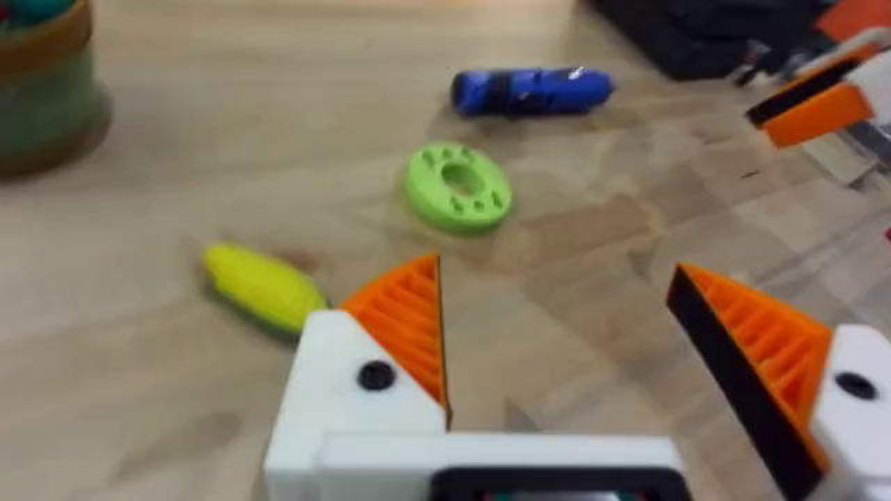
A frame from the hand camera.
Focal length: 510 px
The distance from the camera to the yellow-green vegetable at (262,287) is 28 centimeters.
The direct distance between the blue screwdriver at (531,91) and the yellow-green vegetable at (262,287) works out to 34 centimeters.
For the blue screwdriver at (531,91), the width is 5 centimeters.
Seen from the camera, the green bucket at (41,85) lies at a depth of 26 centimeters.
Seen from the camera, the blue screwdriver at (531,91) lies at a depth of 50 centimeters.
